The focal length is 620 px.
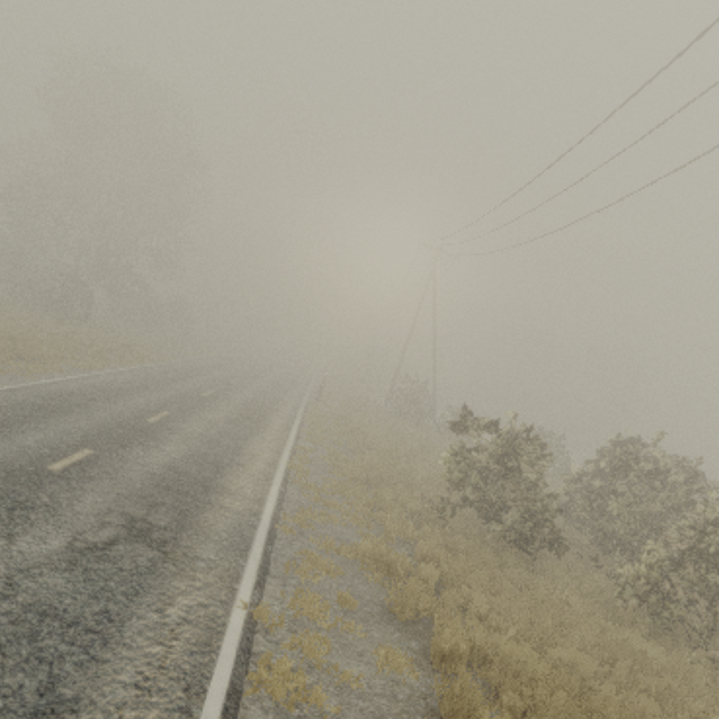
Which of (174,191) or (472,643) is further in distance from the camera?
(174,191)

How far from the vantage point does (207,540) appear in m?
9.89

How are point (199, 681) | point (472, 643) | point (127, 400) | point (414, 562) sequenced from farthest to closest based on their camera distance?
1. point (127, 400)
2. point (414, 562)
3. point (472, 643)
4. point (199, 681)

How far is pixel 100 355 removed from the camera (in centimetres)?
2699

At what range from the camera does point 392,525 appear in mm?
13905

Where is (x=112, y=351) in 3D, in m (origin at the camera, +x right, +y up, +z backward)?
(-11.73, 0.50, -29.67)

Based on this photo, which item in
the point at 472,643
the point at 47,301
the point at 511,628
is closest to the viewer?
the point at 472,643

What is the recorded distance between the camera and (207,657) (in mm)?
6870

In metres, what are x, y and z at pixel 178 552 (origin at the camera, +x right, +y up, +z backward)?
(-2.53, -2.63, -9.10)

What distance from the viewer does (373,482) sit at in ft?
58.8

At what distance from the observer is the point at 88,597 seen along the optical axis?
23.4 ft

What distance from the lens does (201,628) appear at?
7.38 meters

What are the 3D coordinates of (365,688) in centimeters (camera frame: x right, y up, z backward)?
(6, -367, -760)

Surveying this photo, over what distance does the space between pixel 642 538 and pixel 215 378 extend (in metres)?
20.3

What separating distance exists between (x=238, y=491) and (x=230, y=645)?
19.1ft

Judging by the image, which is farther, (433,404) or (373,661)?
(433,404)

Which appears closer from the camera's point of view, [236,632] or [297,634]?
[236,632]
